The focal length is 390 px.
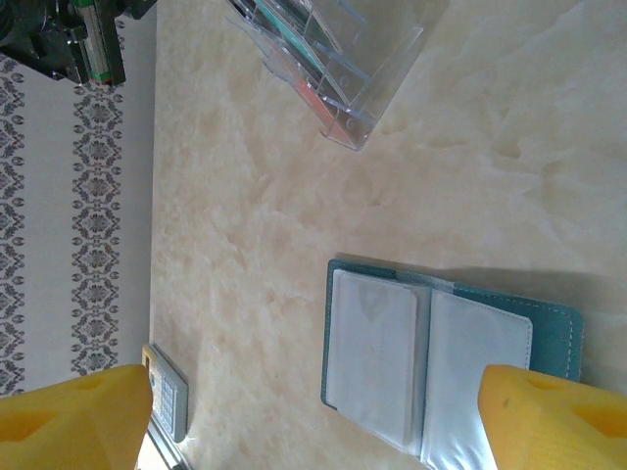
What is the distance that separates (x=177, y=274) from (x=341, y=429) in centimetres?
34.2

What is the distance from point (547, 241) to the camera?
0.545 ft

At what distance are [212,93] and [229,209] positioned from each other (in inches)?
5.58

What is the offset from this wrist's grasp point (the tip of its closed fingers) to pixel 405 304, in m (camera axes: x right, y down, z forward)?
(0.050, 0.000, 0.119)

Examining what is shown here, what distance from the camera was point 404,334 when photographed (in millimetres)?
214

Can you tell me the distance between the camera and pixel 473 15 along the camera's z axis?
0.628ft

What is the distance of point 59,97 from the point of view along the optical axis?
0.586 meters

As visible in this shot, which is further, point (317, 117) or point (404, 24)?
point (317, 117)

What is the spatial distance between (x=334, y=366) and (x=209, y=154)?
0.294 m

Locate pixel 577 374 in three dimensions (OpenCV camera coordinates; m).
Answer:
(0.098, 0.051, 0.142)

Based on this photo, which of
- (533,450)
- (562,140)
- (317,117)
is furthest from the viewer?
(317,117)

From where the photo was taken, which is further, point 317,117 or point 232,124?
point 232,124

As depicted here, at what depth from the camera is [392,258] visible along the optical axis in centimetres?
23.4

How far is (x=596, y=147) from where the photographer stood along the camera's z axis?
152 millimetres

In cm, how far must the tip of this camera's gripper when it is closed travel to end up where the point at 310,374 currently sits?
21.8

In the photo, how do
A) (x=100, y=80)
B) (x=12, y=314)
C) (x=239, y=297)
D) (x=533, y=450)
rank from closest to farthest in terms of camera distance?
(x=533, y=450), (x=100, y=80), (x=239, y=297), (x=12, y=314)

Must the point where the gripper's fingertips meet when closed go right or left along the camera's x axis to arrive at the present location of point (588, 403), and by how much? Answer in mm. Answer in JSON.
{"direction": "right", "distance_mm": 50}

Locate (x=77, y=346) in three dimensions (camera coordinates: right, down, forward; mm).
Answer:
(-393, 178, 636)

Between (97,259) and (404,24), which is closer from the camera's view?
(404,24)

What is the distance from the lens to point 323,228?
0.936 ft

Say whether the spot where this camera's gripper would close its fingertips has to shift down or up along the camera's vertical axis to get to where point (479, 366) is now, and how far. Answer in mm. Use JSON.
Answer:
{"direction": "down", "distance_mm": 24}

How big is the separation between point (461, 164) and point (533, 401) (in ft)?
0.483

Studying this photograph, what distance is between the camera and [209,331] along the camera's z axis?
44.9 centimetres

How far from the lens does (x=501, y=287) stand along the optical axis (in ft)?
0.599

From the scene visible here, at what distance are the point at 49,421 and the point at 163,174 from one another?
558mm

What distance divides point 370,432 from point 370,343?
0.177 feet

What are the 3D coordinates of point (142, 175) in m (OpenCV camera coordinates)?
(-0.299, -0.111, 0.671)
